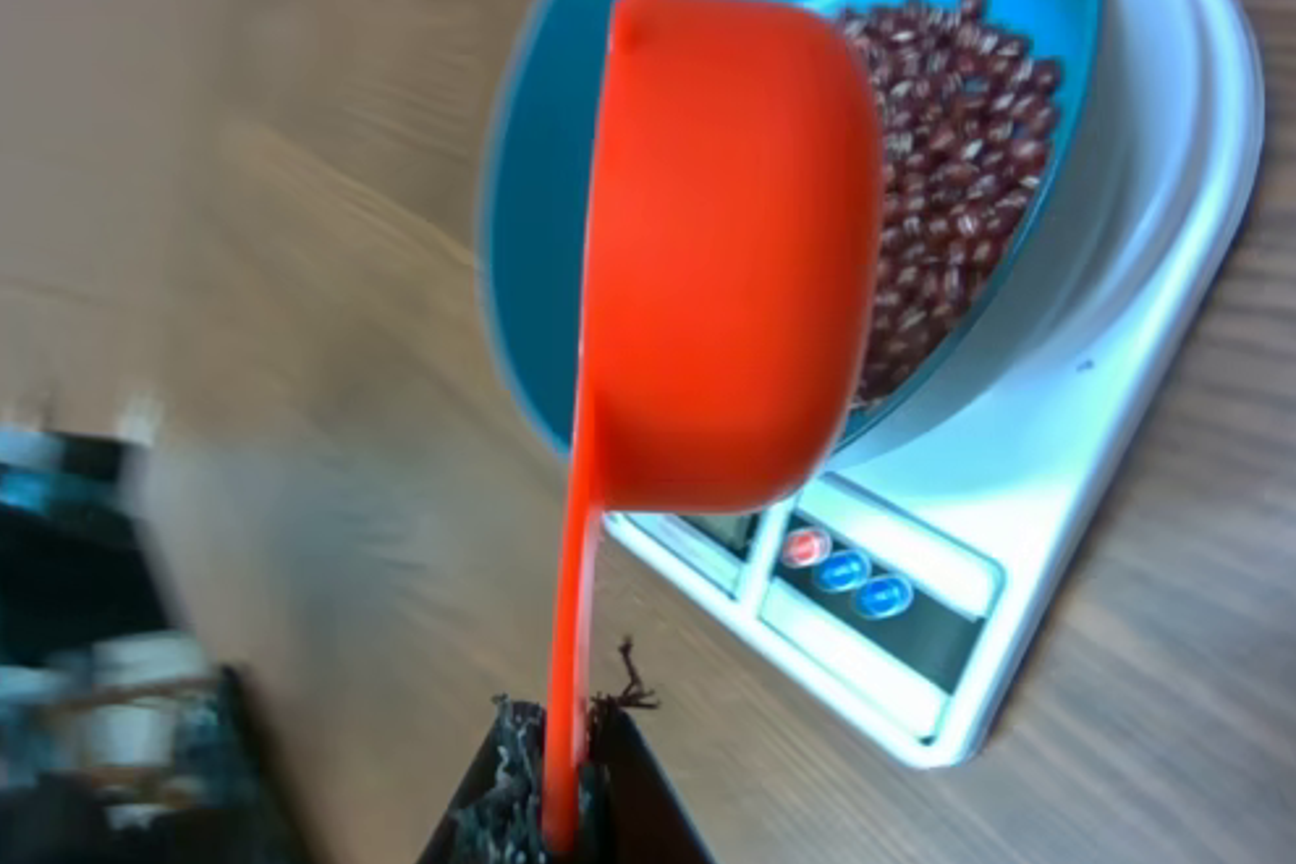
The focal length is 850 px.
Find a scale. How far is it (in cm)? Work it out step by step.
Pixel: (883, 582)
Edges: (768, 658), (1263, 128)
Size in the image = √((1263 - 768)² + (658 - 128)²) = 725 px
Real size ≈ 18.3 cm
Distance = focal length × real size / size in the image = 850 × 18.3 / 725 = 21.5 cm
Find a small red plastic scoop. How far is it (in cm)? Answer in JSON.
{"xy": [737, 137], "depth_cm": 8.6}
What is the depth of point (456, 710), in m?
0.419
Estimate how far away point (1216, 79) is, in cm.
18.1
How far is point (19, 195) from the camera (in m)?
0.777
